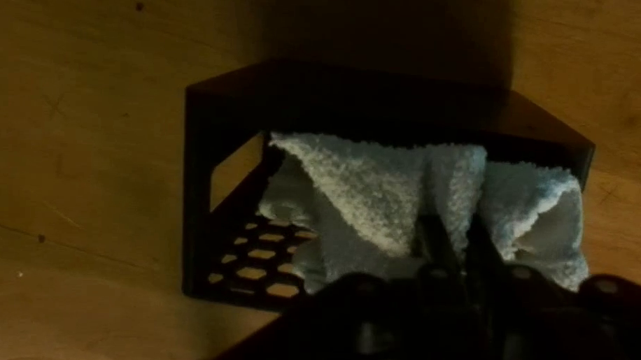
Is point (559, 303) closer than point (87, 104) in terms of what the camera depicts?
Yes

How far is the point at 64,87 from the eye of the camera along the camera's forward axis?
0.324m

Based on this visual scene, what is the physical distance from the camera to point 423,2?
0.906 feet

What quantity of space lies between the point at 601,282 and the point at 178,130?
0.854 feet

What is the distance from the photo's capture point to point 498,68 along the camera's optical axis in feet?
0.919

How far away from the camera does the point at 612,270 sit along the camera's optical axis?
12.05 inches

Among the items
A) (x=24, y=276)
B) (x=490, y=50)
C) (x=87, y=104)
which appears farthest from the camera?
(x=24, y=276)

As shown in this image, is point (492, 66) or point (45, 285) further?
point (45, 285)

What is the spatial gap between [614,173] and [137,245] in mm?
302

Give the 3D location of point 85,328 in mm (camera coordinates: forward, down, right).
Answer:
(377, 106, -166)

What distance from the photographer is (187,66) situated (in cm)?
30.8

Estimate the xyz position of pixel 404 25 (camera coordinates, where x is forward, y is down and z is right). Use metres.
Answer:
(0.281, -0.085, 0.046)

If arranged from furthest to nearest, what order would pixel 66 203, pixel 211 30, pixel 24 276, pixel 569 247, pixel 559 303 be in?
pixel 24 276
pixel 66 203
pixel 211 30
pixel 569 247
pixel 559 303

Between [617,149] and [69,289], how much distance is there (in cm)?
36.6

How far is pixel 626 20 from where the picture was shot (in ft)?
0.860

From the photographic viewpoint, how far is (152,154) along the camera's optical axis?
0.329 m

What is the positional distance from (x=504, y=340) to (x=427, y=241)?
36mm

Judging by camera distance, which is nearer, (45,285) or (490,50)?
(490,50)

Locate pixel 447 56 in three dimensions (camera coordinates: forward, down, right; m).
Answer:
(0.282, -0.069, 0.071)

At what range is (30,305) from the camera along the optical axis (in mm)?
378

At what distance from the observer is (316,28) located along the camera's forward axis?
289 millimetres

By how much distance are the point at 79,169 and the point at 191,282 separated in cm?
17.4
